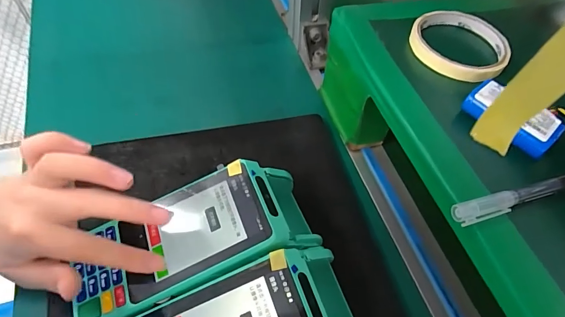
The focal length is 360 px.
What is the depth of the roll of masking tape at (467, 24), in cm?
31.5
